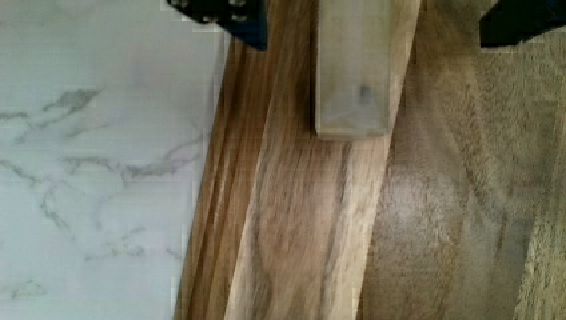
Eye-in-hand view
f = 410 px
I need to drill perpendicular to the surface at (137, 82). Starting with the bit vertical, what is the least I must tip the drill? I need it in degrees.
Approximately 0 degrees
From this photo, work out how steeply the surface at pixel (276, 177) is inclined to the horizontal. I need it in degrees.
Approximately 2 degrees
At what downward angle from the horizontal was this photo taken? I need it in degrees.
Approximately 83 degrees
